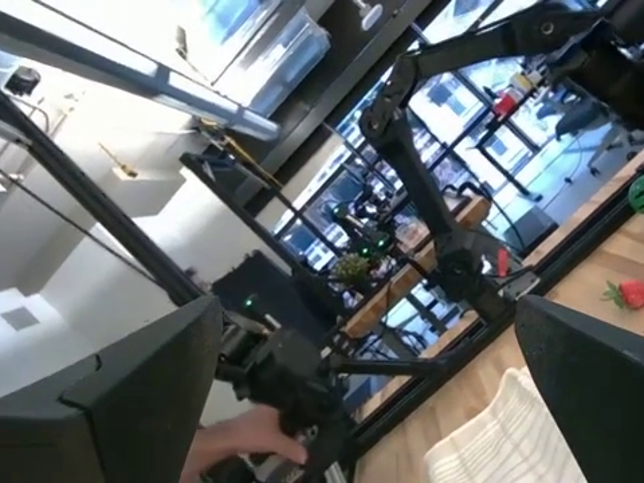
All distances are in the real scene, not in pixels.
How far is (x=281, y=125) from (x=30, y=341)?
9.657ft

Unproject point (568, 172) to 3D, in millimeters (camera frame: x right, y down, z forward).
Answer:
(1994, -560, 3437)

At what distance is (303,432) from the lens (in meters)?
0.452

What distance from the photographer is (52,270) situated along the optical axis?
4.190 meters

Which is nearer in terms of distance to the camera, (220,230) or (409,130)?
(409,130)

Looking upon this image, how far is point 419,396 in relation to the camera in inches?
29.25

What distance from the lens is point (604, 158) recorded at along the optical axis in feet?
10.539

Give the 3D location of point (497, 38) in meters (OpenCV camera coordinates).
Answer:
(0.222, -0.257, 0.539)

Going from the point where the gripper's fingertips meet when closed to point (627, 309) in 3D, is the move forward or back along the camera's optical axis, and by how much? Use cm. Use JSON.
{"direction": "forward", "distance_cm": 38.4}

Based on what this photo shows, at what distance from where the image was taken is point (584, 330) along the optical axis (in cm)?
8.2

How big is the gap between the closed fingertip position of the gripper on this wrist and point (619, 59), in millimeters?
562

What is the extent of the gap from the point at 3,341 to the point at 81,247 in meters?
0.972

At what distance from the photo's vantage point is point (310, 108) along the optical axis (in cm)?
411.3

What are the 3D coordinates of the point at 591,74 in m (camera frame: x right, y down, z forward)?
(0.322, -0.200, 0.504)

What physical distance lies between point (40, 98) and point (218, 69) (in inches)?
58.14

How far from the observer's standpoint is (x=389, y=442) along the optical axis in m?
0.729

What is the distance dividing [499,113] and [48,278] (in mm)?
4343

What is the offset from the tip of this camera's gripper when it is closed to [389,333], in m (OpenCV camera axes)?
(0.273, 0.371, 1.737)

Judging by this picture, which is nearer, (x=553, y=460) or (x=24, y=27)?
(x=553, y=460)

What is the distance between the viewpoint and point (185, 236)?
4131mm

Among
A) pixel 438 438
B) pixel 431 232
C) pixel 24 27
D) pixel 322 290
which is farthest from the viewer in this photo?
pixel 322 290

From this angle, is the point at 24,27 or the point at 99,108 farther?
the point at 99,108

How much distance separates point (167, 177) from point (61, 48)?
232.6 centimetres

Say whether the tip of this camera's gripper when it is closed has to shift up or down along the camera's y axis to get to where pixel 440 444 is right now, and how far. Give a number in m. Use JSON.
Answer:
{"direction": "down", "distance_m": 0.235}

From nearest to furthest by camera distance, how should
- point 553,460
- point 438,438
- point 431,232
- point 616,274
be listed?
point 553,460 < point 616,274 < point 438,438 < point 431,232

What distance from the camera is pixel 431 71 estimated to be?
593 millimetres

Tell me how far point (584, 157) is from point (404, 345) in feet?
8.341
